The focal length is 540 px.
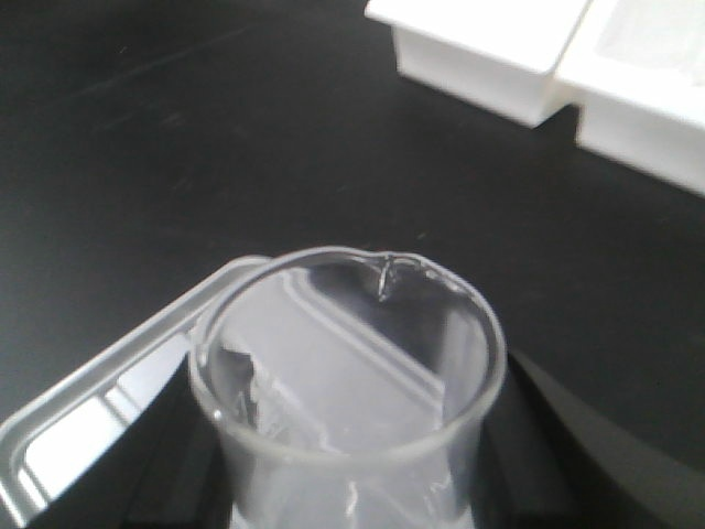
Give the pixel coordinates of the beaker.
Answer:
(349, 365)

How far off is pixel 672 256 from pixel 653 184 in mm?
62

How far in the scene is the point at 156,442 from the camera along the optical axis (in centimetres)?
8.4

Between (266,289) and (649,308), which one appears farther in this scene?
(649,308)

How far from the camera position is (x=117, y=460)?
0.08m

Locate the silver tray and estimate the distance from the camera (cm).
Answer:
(99,386), 24.1 cm

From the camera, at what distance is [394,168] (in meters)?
0.36

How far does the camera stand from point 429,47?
0.40 metres

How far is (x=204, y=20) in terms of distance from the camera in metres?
0.58

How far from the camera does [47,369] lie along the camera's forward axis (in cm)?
26.3

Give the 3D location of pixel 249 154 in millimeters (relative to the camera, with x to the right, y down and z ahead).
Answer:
(-73, -65, 386)

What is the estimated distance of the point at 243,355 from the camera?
11.0 centimetres

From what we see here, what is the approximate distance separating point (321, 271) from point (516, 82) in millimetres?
282

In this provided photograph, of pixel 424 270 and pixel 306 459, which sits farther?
pixel 424 270

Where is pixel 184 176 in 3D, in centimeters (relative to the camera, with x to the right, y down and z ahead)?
(-11.4, -4.8, 37.3)

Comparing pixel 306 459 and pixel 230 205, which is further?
pixel 230 205

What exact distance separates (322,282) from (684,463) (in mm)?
176

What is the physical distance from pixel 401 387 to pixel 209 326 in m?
0.06

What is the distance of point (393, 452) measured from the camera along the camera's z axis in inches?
3.25

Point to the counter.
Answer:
(220, 142)
